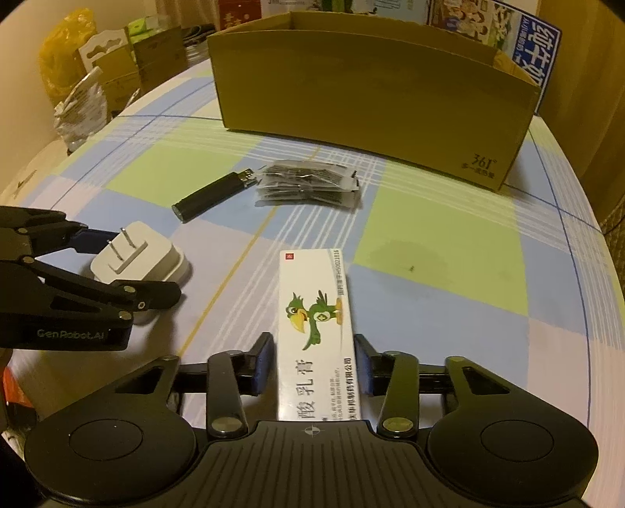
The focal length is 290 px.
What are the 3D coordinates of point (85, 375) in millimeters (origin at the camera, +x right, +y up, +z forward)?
(-162, -76, 153)

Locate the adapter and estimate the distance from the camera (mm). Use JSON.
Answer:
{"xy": [141, 257], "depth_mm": 174}

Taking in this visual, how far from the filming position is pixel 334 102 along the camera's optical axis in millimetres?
257

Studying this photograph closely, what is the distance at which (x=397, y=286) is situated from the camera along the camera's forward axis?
0.199m

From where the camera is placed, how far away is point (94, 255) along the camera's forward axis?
21.3 cm

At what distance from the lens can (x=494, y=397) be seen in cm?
6.0

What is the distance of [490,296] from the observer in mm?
192

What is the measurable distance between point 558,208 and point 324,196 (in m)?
0.294

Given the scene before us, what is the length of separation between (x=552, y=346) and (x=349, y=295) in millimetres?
170

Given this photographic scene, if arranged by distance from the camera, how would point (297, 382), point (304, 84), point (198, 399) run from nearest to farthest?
1. point (297, 382)
2. point (198, 399)
3. point (304, 84)

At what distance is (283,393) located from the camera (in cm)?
11.9

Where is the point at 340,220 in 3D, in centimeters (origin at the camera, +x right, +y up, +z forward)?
(2.4, 4.0, 23.6)

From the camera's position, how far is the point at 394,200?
0.252 metres

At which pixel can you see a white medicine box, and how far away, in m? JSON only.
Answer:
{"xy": [316, 328], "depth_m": 0.136}

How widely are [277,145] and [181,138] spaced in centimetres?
13.6

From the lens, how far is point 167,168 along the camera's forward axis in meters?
0.288

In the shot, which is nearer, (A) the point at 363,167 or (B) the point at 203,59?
(A) the point at 363,167

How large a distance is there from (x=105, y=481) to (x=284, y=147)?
324 millimetres

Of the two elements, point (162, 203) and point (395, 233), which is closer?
point (395, 233)
